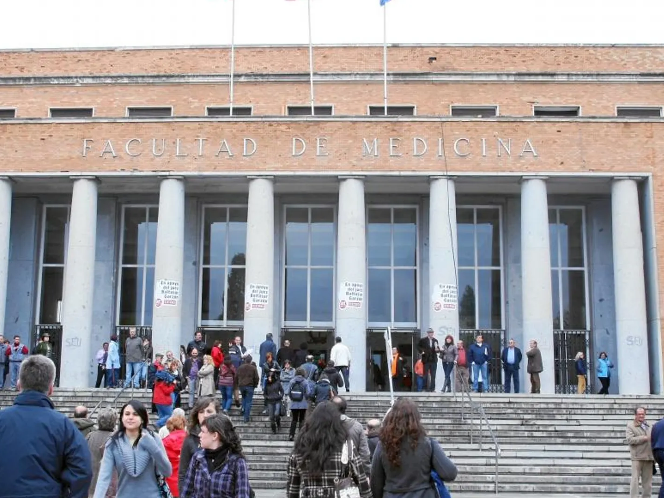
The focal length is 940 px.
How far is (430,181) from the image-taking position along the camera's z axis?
26086 mm

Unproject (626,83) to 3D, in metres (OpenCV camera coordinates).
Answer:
(9.40, -5.29, 30.16)

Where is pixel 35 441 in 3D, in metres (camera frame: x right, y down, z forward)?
(-1.64, 1.06, 5.15)

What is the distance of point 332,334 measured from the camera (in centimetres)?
2816

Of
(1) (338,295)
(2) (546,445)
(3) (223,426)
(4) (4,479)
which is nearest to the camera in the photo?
(4) (4,479)

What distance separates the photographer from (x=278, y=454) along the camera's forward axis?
57.2ft

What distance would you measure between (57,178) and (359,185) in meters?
8.57

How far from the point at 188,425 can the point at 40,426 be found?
265 cm

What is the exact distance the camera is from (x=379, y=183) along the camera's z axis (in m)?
26.7

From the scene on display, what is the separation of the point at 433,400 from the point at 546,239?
6.64 m

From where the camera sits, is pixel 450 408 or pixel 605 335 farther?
pixel 605 335

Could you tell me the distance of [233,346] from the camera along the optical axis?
20627 mm

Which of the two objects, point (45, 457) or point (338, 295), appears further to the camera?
point (338, 295)

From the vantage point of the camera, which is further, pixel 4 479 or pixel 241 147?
pixel 241 147

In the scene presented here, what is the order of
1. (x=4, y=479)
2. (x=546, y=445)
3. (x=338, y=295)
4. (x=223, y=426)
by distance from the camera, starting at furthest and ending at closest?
(x=338, y=295), (x=546, y=445), (x=223, y=426), (x=4, y=479)

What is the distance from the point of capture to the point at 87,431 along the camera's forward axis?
10.0m

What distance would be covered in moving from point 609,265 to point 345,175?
8.62 m

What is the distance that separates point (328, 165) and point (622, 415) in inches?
399

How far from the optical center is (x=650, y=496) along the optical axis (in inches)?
575

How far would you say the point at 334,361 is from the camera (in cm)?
2191

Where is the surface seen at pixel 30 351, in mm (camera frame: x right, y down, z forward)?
(-9033, 3090, 27986)

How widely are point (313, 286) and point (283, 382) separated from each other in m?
9.71

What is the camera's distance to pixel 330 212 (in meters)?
28.9
